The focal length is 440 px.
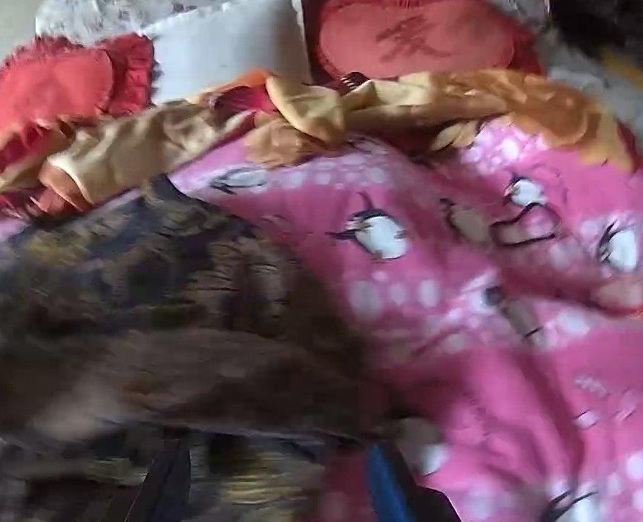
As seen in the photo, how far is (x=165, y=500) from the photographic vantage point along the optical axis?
7.9 cm

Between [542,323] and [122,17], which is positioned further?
[122,17]

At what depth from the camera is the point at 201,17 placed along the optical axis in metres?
0.718

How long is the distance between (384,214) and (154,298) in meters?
0.156

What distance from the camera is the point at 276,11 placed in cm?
71.3

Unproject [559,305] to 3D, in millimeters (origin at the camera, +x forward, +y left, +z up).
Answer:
(254, -152, -22)

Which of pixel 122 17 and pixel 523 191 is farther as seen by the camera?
pixel 122 17

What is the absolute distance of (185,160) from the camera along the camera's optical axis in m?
0.403

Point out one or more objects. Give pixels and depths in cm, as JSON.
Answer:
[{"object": "pink bedspread", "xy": [592, 404], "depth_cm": 20.5}]

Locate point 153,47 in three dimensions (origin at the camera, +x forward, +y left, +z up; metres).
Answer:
(0.693, 0.283, 0.397)

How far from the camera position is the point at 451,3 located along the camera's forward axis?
70.3 centimetres

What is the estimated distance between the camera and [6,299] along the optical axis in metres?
0.280

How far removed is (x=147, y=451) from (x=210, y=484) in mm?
36

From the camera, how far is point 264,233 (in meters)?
0.280

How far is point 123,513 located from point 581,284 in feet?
1.204

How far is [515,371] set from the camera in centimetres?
21.4

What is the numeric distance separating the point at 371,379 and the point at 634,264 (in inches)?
11.41

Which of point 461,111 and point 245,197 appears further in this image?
point 461,111
